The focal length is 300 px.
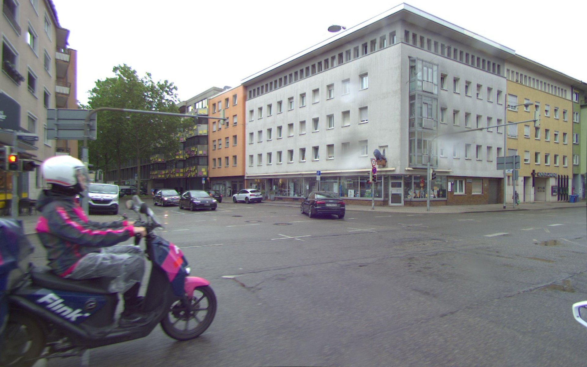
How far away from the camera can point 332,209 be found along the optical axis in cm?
1528

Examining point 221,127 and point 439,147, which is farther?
point 221,127

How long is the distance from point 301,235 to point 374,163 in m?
18.7

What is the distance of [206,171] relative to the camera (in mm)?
50356

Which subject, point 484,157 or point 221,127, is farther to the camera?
point 221,127

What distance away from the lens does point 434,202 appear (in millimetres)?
27048

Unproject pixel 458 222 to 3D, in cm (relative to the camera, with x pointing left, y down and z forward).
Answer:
(-678, 147, 1255)

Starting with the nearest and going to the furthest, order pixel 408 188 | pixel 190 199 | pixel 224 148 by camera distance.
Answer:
pixel 190 199 → pixel 408 188 → pixel 224 148

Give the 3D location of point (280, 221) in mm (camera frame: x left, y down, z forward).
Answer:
(660, 1465, 12795)

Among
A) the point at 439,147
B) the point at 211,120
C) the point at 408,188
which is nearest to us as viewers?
the point at 408,188

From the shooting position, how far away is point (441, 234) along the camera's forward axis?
31.0 feet

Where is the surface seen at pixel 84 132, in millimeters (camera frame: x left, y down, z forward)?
(9965, -2391, 14204)

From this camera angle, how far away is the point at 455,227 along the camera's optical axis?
1085 centimetres

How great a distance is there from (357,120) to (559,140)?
32.0 metres

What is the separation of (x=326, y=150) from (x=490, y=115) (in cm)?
1774

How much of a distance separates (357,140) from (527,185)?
23.9 meters

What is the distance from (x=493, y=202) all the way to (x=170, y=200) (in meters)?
30.3

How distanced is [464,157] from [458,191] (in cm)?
325

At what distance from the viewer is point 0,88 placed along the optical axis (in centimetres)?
1537

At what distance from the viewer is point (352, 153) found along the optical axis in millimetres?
28230

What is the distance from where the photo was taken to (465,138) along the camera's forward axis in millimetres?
29386

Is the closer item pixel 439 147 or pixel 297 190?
pixel 439 147

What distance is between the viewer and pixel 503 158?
2854 cm
